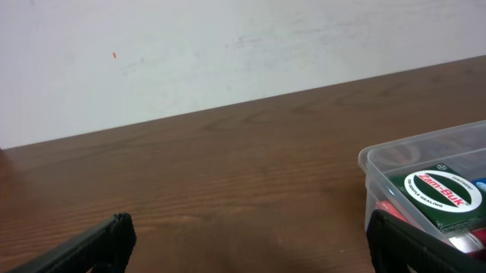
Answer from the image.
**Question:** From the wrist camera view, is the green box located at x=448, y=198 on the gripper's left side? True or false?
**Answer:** False

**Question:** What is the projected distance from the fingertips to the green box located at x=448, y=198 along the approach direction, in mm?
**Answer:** 96

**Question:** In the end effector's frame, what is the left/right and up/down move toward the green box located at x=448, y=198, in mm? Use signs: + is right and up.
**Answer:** (177, -68)

